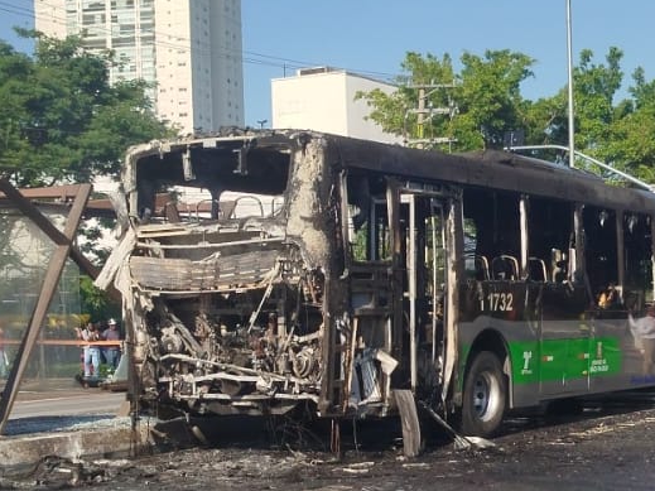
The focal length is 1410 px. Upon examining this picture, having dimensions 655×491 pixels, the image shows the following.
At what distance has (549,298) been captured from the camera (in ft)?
54.2

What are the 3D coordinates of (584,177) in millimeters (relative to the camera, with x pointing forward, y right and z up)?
(18311, 3361, 888)

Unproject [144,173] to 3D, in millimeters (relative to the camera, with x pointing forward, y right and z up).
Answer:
(14217, -1800, 701)

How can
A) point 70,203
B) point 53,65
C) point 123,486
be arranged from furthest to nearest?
1. point 53,65
2. point 70,203
3. point 123,486

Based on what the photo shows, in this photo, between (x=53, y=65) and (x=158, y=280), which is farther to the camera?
(x=53, y=65)

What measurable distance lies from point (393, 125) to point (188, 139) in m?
34.6

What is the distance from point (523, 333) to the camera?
1601 centimetres

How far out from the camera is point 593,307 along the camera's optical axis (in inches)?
694

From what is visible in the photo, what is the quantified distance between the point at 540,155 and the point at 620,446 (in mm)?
34559

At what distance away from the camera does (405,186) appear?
14182 mm

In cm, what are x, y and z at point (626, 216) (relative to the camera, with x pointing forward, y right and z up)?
(1865, 399, 39)

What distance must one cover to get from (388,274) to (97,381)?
161 inches

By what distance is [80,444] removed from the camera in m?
14.0

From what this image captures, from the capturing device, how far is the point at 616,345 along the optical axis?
18225mm

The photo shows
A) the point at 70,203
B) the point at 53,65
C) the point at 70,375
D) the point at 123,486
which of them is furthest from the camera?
the point at 53,65

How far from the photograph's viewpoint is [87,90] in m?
45.3

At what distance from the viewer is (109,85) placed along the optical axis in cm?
4622

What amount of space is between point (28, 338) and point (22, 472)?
62.5 inches

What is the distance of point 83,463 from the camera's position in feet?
42.7

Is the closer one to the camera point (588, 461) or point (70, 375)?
point (588, 461)

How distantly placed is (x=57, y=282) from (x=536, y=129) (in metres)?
35.8

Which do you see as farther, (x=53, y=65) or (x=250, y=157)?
(x=53, y=65)

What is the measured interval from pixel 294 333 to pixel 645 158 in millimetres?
34677
